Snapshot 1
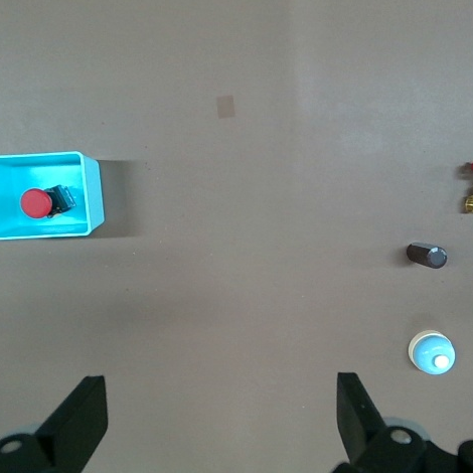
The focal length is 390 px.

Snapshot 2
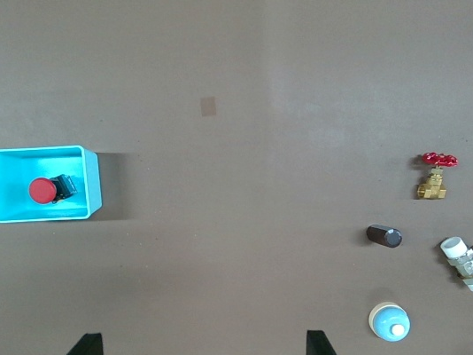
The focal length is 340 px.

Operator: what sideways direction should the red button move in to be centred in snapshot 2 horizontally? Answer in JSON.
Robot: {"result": "right"}
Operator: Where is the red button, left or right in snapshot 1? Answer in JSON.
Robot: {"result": "left"}
